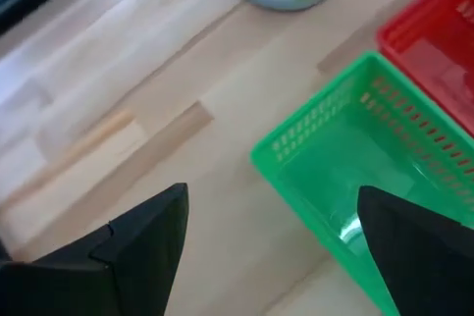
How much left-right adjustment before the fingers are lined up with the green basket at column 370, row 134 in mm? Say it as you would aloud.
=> ninety-one millimetres right
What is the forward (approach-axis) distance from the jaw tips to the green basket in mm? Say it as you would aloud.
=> one hundred forty-seven millimetres
